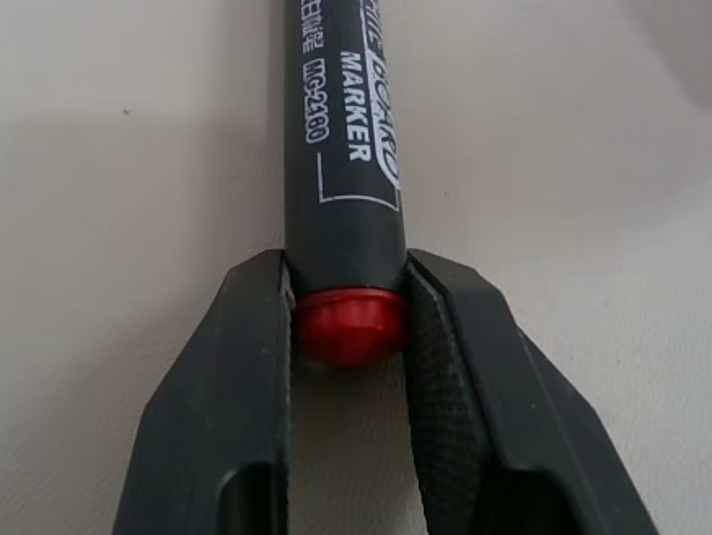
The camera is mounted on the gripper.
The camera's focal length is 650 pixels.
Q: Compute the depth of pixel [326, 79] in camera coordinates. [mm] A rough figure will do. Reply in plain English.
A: Pixel [326, 79] appears at a camera distance of 100 millimeters.
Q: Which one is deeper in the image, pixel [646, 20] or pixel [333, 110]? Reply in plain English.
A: Between pixel [646, 20] and pixel [333, 110], the one that lies farther from the camera is pixel [646, 20].
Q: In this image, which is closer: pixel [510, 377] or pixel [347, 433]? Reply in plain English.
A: Between pixel [510, 377] and pixel [347, 433], the one that comes first in depth is pixel [510, 377].
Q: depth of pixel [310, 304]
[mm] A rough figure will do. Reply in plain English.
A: The camera sees pixel [310, 304] at a depth of 85 millimeters.
